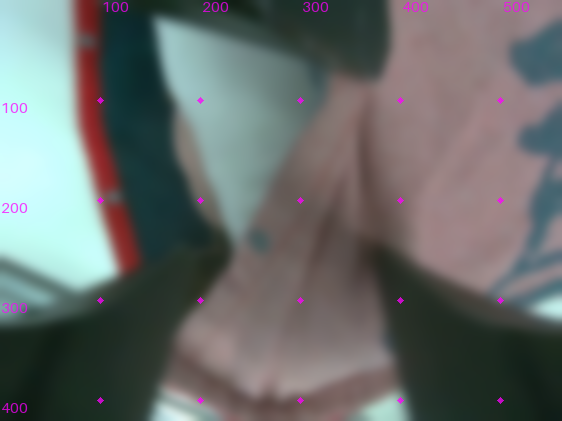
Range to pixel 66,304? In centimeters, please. 8.5 centimeters.
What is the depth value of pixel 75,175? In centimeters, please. 29.5 centimeters.
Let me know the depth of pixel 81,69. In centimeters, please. 28.5 centimeters.
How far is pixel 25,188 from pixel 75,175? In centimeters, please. 3.9 centimeters.
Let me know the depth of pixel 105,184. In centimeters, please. 29.4 centimeters.
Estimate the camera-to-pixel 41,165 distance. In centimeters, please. 28.8 centimeters.
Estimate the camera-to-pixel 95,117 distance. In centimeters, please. 28.8 centimeters.
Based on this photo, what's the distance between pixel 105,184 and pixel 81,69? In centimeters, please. 9.7 centimeters.
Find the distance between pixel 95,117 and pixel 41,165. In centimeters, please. 6.2 centimeters.
